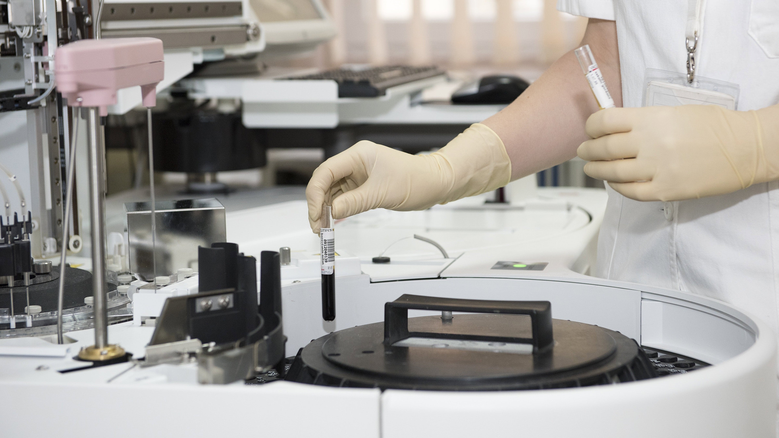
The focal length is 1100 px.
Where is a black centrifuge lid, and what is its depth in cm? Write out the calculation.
Location: (470, 351)
Edge pixels: (298, 354), (638, 348)
Apparent span = √((638 − 298)² + (354 − 348)²) = 340 px
Physical span ≈ 26.1 cm
Depth = focal length × physical span ÷ apparent span = 1100 × 26.1 ÷ 340 = 84.4 cm
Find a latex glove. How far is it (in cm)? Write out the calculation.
Location: (408, 176)
Edge pixels: (305, 193), (508, 157)
Apparent span = √((508 − 305)² + (193 − 157)²) = 206 px
Physical span ≈ 21.4 cm
Depth = focal length × physical span ÷ apparent span = 1100 × 21.4 ÷ 206 = 114.3 cm
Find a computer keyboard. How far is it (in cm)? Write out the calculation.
Location: (372, 78)
Edge pixels: (280, 78), (444, 73)
Apparent span = √((444 − 280)² + (78 − 73)²) = 164 px
Physical span ≈ 28.3 cm
Depth = focal length × physical span ÷ apparent span = 1100 × 28.3 ÷ 164 = 189.8 cm
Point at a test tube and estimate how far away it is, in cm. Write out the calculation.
Location: (328, 263)
Edge pixels: (326, 205), (329, 320)
Apparent span = √((329 − 326)² + (320 − 205)²) = 115 px
Physical span ≈ 10.3 cm
Depth = focal length × physical span ÷ apparent span = 1100 × 10.3 ÷ 115 = 98.5 cm
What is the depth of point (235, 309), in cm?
84.1
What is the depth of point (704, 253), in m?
1.084
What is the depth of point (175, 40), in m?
1.517
